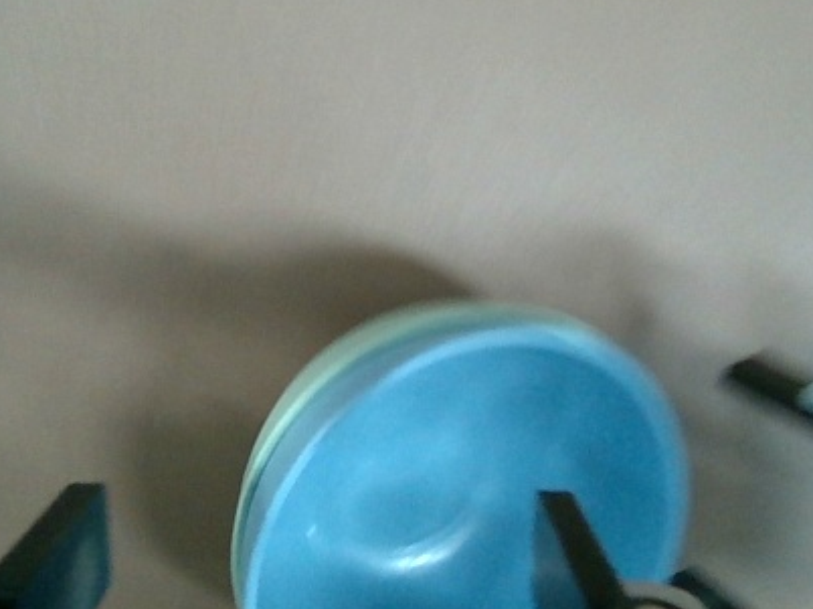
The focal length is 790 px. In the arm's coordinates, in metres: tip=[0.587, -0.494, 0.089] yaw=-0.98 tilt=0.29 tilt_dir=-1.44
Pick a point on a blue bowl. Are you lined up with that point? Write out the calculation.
Blue bowl: at (407, 454)
Spot straight below the gripper: (297, 471)
Gap right in the image ≈ 0.041 m
Gap up in the image ≈ -0.024 m (measured in the arm's xy plane; from this camera angle, the point appears above the landing spot)
Image right, in the arm's axes = (cos(yaw), sin(yaw)) = (cos(-0.98), sin(-0.98)) = (0.557, -0.830)
Image up, in the arm's axes = (-sin(yaw), cos(yaw)) = (0.830, 0.557)
Move = gap right × image right + gap up × image up = 0.041 × (0.557, -0.830) + (-0.024) × (0.830, 0.557) = (0.003, -0.047) m
Target = tip + move = (0.587, -0.494) + (0.003, -0.047) = (0.590, -0.541) m
Length of the move = √(0.003² + (-0.047)²) = 0.047 m
Lined up (within 0.02 m)? 0.047 ≥ 0.02, so no
